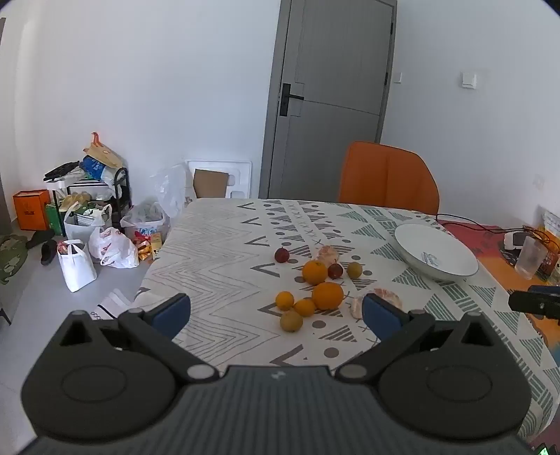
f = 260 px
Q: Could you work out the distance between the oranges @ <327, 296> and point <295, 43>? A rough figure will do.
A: My estimate is 1.7 meters.
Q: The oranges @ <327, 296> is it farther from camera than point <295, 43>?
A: no
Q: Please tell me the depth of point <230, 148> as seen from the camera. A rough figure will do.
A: It's about 1.7 meters away.
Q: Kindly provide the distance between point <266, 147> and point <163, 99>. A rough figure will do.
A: Around 0.8 meters, point to point.
